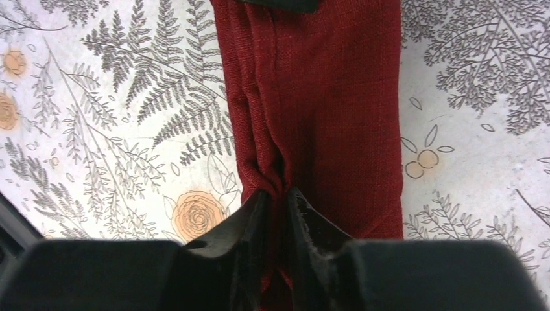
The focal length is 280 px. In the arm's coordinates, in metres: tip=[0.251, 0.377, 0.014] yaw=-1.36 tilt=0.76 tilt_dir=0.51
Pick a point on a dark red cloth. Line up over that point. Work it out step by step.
Dark red cloth: at (312, 63)
Going straight down, the gripper lands at: (276, 193)
Gap right in the picture ≈ 0.019 m
Gap up in the picture ≈ 0.065 m
Picture right, in the arm's axes = (cos(yaw), sin(yaw)) = (cos(-1.36), sin(-1.36)) = (0.209, -0.978)
Picture up, in the arm's axes = (-sin(yaw), cos(yaw)) = (0.978, 0.209)
Move = gap right · picture right + gap up · picture up = 0.019 · (0.209, -0.978) + 0.065 · (0.978, 0.209) = (0.068, -0.005) m
Goal = tip + move = (0.251, 0.377) + (0.068, -0.005) = (0.319, 0.372) m
Length of the move = √(0.068² + (-0.005)²) = 0.068 m
Lined up before the move (within 0.02 m)? 0.068 ≥ 0.02, so no
